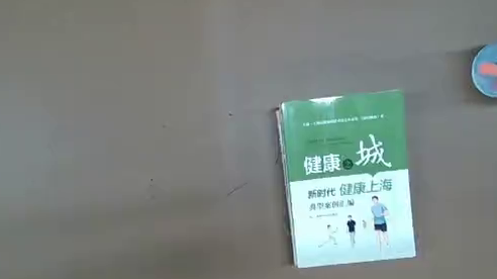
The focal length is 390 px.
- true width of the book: 17.7 centimetres
